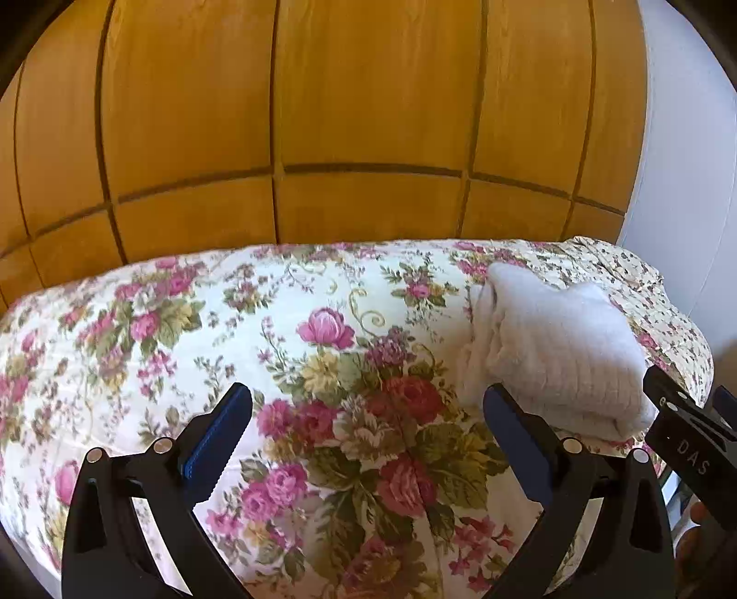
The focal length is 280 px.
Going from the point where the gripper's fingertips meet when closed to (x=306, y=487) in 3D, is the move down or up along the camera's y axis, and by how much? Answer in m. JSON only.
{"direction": "down", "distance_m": 0.102}

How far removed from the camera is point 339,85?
366 mm

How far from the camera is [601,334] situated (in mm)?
225

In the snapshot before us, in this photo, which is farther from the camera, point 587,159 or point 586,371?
point 587,159

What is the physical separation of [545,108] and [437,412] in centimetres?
66.6

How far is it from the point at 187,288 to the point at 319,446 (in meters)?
0.320

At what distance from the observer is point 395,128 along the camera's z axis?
0.439 m

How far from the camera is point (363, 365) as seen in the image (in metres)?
0.282

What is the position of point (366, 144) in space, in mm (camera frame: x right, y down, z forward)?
(-3, -289, 450)

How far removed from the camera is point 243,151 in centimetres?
40.4

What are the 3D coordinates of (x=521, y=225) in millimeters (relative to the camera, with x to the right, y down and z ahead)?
(383, -203, 620)

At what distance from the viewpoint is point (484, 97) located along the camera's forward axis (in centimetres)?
41.3

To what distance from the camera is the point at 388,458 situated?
20.3cm

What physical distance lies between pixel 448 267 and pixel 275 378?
1.010 ft

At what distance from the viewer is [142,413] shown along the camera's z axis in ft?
0.670

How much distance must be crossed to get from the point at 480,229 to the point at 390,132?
30.6 centimetres

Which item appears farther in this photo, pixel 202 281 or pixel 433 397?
pixel 202 281

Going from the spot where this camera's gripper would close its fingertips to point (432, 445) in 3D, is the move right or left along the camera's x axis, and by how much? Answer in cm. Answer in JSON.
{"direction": "right", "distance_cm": 5.4}

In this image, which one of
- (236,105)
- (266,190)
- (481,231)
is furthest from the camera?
(481,231)

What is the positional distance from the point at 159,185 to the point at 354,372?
493mm

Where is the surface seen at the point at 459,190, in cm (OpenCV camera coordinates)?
(19.1, -24.2, 53.9)

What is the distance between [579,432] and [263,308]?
1.252 ft

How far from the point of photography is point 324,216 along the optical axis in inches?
20.44

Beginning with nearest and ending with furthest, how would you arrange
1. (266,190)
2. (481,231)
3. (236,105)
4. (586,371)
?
(586,371), (236,105), (266,190), (481,231)

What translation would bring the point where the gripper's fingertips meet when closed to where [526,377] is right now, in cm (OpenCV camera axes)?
(12.0, 1.9, 5.6)

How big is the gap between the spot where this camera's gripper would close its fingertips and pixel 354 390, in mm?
135
